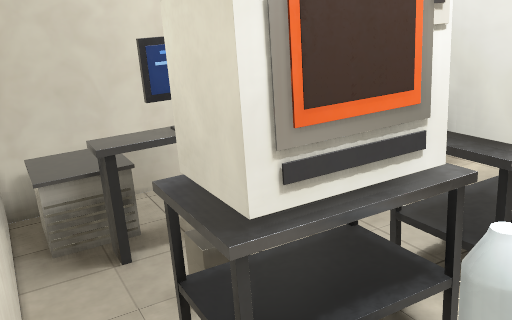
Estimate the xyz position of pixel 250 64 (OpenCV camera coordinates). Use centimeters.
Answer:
(-1.8, -30.9, 157.4)

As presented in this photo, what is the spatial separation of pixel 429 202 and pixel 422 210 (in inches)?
5.81

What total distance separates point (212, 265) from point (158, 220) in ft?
4.642

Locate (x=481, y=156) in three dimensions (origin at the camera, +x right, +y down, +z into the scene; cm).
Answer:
(110.3, -1.7, 238.2)

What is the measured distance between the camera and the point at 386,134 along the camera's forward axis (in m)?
1.930

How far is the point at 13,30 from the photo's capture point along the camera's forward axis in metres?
3.892

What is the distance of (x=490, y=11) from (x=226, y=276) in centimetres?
181.3

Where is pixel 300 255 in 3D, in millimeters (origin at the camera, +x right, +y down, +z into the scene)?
(238, 510, 2599)

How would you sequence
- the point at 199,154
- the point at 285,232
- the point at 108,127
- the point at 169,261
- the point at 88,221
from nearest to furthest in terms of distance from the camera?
the point at 285,232 → the point at 199,154 → the point at 169,261 → the point at 88,221 → the point at 108,127

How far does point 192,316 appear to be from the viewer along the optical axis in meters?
2.699

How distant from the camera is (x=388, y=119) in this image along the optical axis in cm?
189.7

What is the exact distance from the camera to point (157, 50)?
10.477 feet

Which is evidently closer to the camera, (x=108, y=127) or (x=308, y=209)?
(x=308, y=209)

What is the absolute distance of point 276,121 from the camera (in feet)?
5.419

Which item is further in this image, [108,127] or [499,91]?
[108,127]

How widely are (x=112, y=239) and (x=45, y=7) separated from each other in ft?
6.554

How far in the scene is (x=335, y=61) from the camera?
169.9 cm

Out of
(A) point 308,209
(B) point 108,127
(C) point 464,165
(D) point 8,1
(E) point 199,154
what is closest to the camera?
(A) point 308,209

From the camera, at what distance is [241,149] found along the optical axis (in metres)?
1.648

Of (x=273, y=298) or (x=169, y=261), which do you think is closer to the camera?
(x=273, y=298)

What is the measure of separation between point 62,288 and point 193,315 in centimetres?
95.8

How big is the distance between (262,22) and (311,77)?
25.4cm

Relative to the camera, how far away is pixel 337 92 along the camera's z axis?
1.733m
